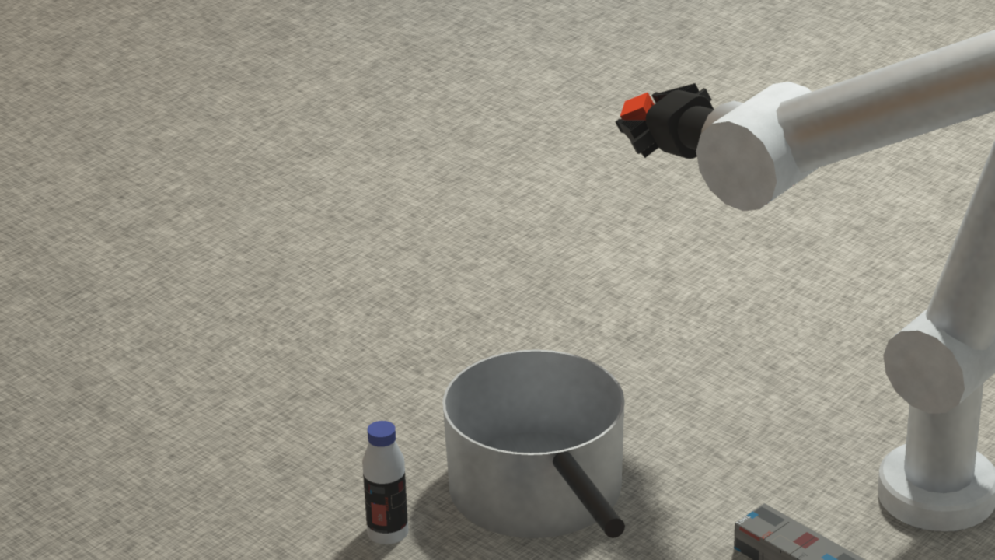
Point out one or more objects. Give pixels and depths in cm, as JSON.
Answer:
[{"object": "block", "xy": [637, 107], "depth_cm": 265.9}, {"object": "pot", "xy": [532, 421], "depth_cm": 274.0}]

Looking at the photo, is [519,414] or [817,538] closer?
[817,538]

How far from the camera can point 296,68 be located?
11.641 feet

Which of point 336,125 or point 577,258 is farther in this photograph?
point 336,125

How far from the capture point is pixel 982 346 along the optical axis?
2.478m

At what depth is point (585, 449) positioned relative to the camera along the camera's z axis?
254.1 cm

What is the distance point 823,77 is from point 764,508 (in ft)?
3.554

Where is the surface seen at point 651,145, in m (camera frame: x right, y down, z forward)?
(0.168, -0.148, 2.599)

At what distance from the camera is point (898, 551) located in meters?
2.552

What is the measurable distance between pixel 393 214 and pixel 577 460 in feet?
2.404

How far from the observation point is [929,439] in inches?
100.37

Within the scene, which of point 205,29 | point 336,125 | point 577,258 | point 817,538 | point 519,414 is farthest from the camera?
point 205,29

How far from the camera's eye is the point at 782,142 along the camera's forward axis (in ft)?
7.775

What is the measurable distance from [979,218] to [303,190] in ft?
3.751

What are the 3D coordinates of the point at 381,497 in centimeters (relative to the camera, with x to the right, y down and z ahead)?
(-12.5, 23.4, 255.2)

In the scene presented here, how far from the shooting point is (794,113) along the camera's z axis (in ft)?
7.784

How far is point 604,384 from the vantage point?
266.2cm

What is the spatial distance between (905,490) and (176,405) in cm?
86.2
